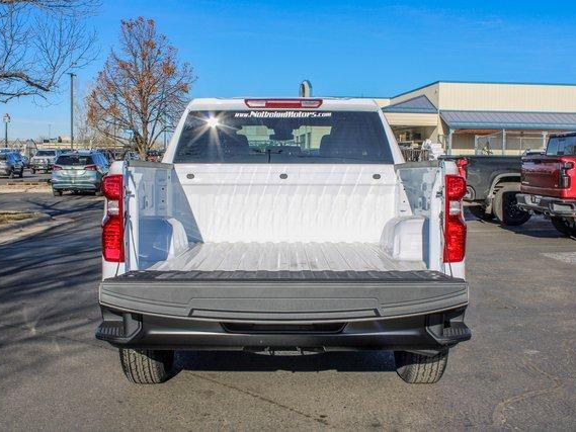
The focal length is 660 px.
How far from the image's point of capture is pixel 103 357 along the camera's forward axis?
549 cm

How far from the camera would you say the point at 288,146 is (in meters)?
6.18

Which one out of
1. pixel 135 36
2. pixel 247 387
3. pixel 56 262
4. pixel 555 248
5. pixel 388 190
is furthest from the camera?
pixel 135 36

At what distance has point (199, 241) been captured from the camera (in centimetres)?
582

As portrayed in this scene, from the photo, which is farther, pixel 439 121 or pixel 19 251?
pixel 439 121

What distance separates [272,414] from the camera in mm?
4343

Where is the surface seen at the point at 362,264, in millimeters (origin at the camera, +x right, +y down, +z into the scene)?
(531, 345, 4705)

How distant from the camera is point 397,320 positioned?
3.83m

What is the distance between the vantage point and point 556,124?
145ft

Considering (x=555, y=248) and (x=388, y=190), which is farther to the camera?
(x=555, y=248)

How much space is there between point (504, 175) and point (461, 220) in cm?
1180

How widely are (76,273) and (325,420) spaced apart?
19.6ft

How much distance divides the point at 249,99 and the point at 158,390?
270cm

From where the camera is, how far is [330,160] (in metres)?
6.02

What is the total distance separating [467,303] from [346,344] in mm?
744

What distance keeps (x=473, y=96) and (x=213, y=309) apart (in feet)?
149

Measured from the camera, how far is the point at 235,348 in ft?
12.9

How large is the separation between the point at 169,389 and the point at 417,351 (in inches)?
72.7

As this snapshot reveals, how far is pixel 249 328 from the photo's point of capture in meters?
3.89

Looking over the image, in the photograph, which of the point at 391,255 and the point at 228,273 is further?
the point at 391,255

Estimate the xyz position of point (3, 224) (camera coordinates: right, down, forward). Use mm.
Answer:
(-6364, 181, 14758)

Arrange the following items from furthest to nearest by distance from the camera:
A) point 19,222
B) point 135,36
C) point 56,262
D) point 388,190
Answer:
point 135,36, point 19,222, point 56,262, point 388,190

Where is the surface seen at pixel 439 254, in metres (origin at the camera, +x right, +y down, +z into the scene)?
(0.98, 0.25, 4.31)
